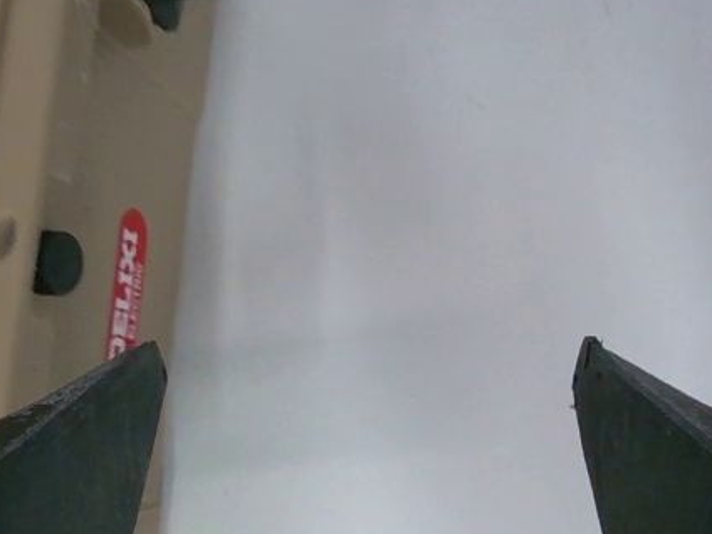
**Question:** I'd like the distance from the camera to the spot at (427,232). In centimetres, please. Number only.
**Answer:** 36

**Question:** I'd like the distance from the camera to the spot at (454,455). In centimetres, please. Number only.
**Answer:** 34

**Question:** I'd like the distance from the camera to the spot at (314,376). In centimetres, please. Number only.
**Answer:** 36

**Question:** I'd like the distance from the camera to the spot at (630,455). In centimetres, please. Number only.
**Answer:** 12

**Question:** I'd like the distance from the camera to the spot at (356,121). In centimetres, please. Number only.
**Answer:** 38

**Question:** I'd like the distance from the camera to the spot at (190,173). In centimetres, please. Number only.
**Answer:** 39

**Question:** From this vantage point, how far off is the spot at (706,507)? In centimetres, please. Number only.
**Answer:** 9

